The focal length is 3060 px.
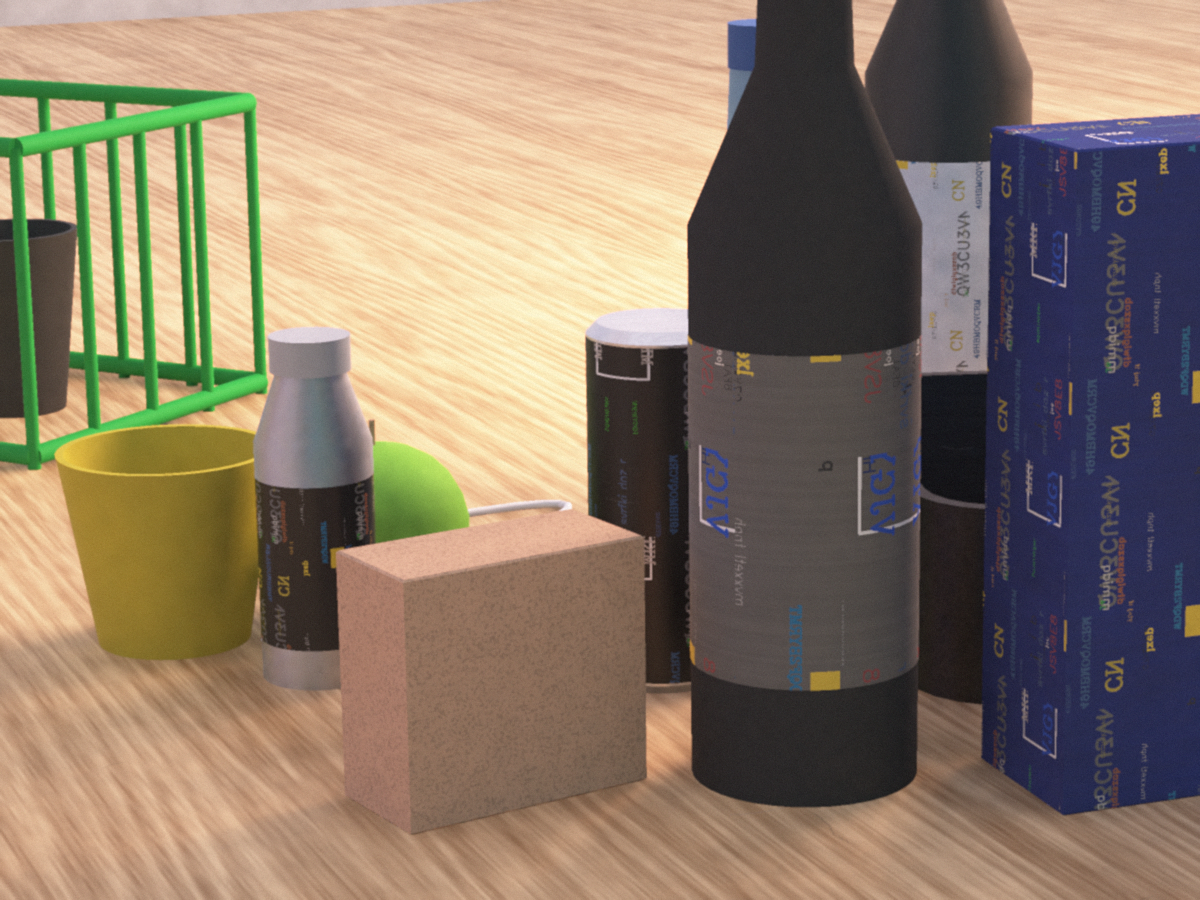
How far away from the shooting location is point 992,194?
3.253 feet

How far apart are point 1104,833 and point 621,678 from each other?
165 millimetres

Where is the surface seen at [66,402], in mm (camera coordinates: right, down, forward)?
(-277, -25, 1593)

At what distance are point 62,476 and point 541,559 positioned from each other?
254mm

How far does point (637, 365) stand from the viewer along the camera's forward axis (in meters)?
1.083

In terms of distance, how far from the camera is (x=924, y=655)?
110.8cm

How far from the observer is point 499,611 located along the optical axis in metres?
0.979

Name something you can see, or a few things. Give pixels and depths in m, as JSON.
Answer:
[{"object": "box", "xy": [492, 668], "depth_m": 0.982}, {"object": "cup", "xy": [165, 537], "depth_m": 1.143}]

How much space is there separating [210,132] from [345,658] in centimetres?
168.4

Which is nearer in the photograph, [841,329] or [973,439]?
[841,329]

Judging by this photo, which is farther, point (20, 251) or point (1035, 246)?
point (20, 251)

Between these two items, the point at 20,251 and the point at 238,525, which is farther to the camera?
the point at 20,251

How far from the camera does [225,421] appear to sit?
5.097 ft

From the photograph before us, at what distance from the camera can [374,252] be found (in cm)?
203.3

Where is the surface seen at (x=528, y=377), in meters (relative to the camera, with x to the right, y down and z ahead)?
(-0.038, -0.039, 1.645)

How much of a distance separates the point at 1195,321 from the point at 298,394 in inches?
12.97

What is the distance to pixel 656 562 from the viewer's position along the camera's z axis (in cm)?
109.9

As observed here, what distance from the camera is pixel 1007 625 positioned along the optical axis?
1.010m
